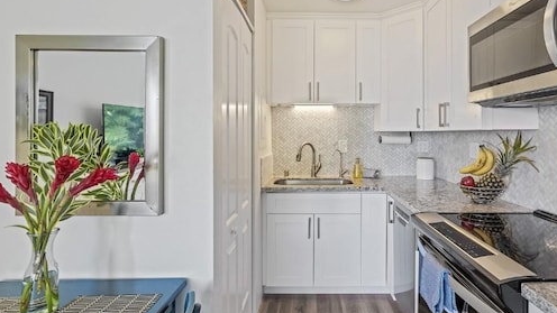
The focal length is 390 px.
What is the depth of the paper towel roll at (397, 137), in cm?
373.8
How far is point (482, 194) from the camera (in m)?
2.227
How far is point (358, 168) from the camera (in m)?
3.646
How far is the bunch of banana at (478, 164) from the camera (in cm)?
234.8
